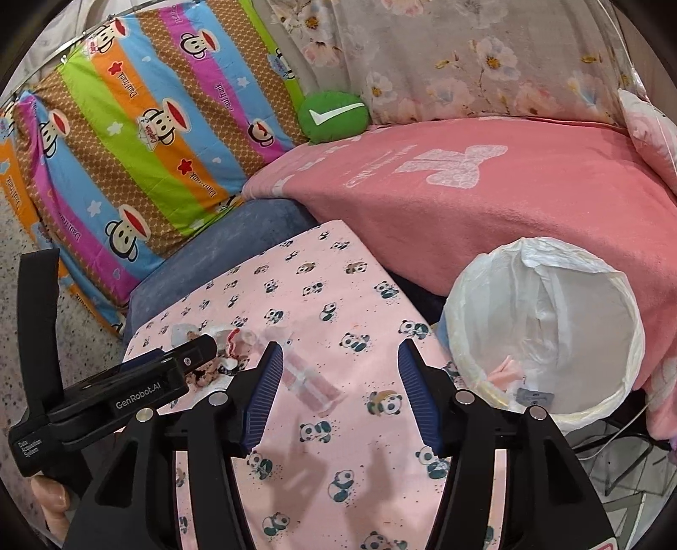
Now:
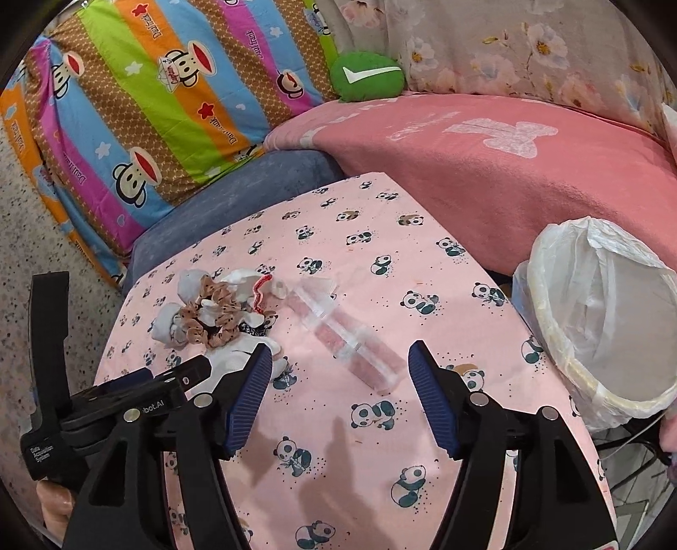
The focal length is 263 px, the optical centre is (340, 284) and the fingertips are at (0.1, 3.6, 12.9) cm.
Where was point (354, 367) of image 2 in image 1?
[302, 396]
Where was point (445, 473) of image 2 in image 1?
[370, 477]
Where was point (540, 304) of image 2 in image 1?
[452, 335]
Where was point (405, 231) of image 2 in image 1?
[350, 279]
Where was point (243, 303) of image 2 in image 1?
[221, 351]
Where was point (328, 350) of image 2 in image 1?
[284, 384]
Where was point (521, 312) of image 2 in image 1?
[444, 341]
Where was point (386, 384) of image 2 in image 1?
[323, 409]
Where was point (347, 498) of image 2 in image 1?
[298, 495]
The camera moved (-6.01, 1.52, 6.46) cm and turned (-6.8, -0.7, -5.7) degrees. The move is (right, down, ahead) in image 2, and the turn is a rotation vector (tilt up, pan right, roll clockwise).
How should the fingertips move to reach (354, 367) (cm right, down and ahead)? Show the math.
Match in image 1: (302, 396)
Lens distortion: too large to triangulate
Depth by eye ≈ 21.5 cm
Right of the camera = (x − centre x) × depth / focal length = (354 − 340) × 21.5 / 263 = 1.1 cm
Down from the camera = (y − centre y) × depth / focal length = (367 − 284) × 21.5 / 263 = 6.8 cm
Offset = (right, down, depth) − fingertips = (1.1, 6.8, 21.5) − (0.1, 3.6, 12.9) = (1.0, 3.2, 8.6) cm
Is that point where the fingertips would close? no
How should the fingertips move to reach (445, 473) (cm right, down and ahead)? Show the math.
Match in image 1: (370, 477)
Lens distortion: too large to triangulate
Depth by eye ≈ 13.4 cm
Right of the camera ≈ 7.2 cm
Down from the camera ≈ 12.8 cm
Offset = (right, down, depth) − fingertips = (7.2, 12.8, 13.4) − (0.1, 3.6, 12.9) = (7.1, 9.2, 0.5) cm
Is that point where the fingertips would close? no
